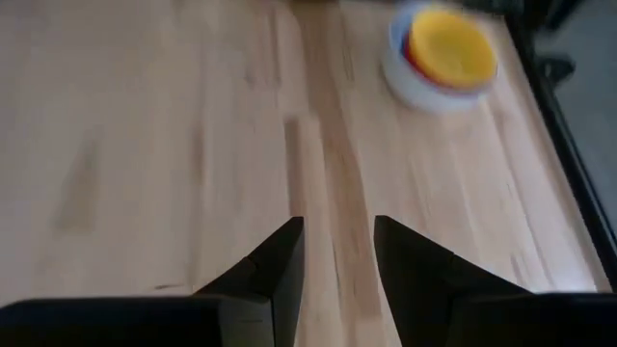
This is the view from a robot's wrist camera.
Do I correct left or right to get aligned with the yellow bowl at (x=453, y=54)?
Answer: right
which direction should the robot hand go, and how much, to face the white bowl at (x=438, y=99) straight on
Give it in centimetres.
Answer: right: 14.7 cm and up: 0.7 cm
By how much should the gripper move forward to bring its tips level with the yellow bowl at (x=453, y=54) (centimetres)?
Answer: ~32.9 cm
Estimate how far from the lens the white bowl at (x=438, y=99) is. Give it in centimetres.
Answer: ~39.4 cm
